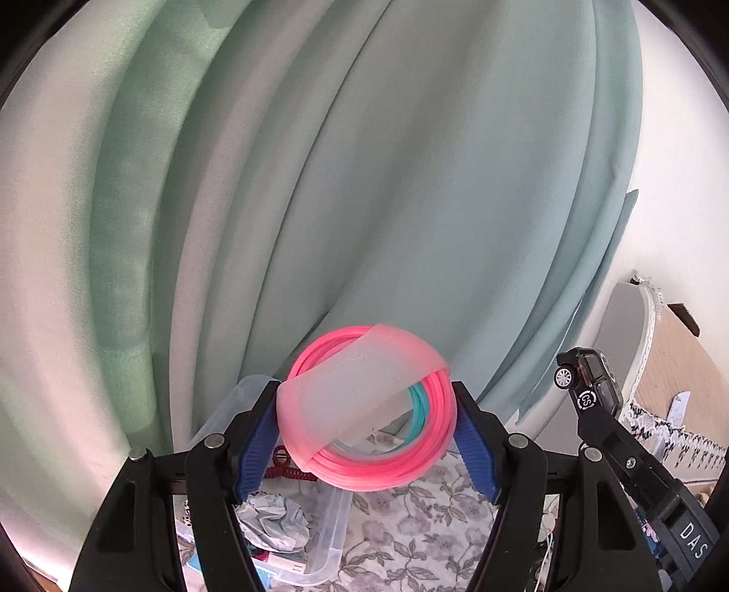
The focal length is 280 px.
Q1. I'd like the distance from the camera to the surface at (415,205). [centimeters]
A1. about 38.5 cm

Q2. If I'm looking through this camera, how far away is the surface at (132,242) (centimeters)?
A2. about 21.9 cm

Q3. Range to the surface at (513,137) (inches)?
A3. about 13.1 in

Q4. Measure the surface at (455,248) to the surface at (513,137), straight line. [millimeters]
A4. about 217 mm

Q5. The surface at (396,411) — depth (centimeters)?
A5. about 10.0 cm

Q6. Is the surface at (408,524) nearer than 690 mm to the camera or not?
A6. yep

